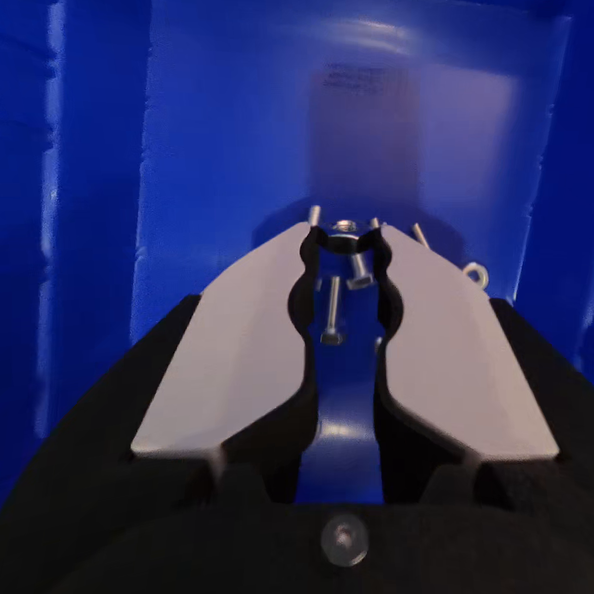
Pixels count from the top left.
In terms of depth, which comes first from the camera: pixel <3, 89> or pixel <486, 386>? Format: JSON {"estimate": "pixel <486, 386>"}
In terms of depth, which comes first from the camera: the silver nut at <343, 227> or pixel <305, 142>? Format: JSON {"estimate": "silver nut at <343, 227>"}
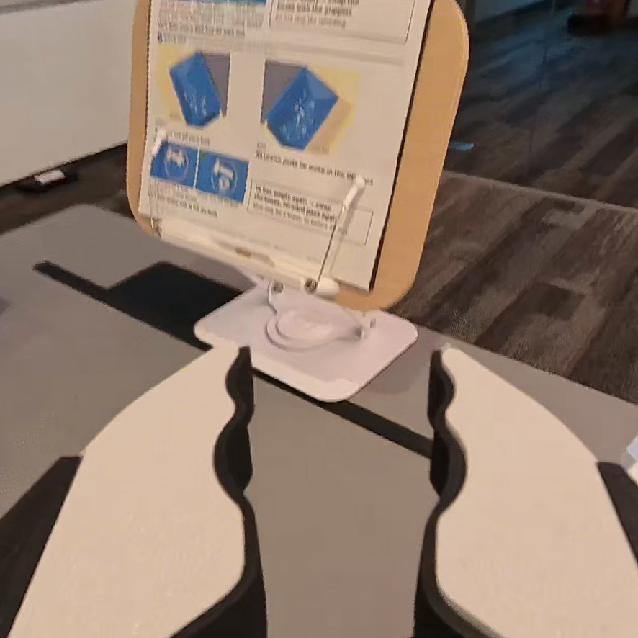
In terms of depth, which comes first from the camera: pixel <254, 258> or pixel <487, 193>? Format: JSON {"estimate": "pixel <254, 258>"}
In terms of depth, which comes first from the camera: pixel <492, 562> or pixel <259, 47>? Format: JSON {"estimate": "pixel <492, 562>"}
